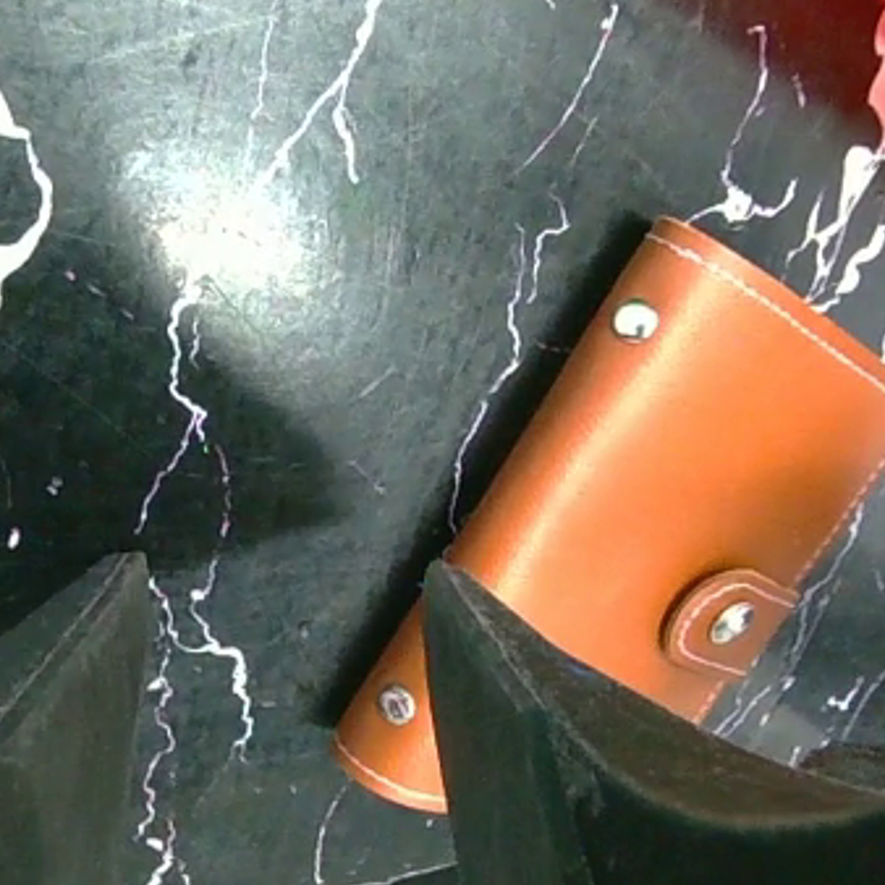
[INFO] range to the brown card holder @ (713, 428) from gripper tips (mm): 74
